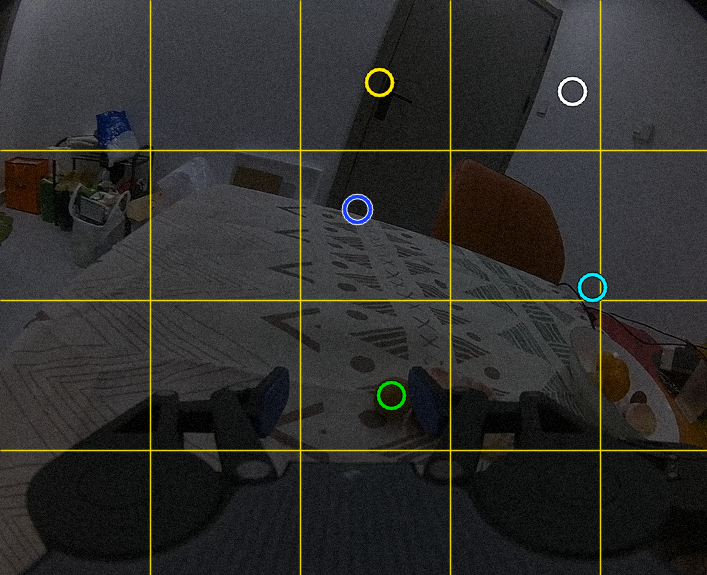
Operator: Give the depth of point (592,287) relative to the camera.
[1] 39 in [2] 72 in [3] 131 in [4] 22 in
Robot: [1] 39 in
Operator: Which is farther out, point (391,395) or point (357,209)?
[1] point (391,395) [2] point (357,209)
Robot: [2] point (357,209)
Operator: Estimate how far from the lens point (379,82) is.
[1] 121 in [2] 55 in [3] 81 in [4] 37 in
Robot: [2] 55 in
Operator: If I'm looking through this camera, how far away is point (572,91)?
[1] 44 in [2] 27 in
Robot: [1] 44 in
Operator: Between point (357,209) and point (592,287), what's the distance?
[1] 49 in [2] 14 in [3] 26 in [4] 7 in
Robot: [1] 49 in
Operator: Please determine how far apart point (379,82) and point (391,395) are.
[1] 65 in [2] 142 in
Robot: [1] 65 in
